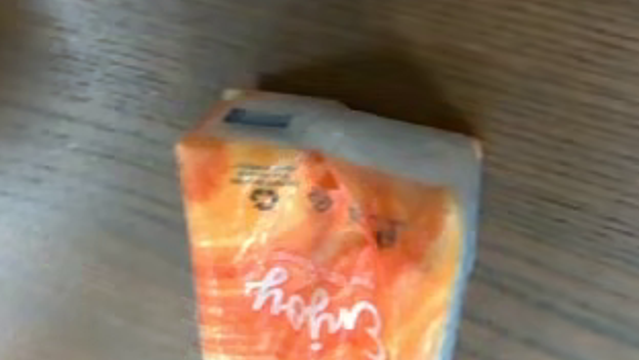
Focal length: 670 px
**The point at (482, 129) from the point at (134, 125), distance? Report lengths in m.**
0.078 m

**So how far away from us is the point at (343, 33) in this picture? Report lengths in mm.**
123 mm

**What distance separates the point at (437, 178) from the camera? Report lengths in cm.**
10.9 cm

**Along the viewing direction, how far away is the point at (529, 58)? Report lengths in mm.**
112 mm

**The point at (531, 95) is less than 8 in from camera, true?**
yes

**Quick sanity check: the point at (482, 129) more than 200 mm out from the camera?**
no

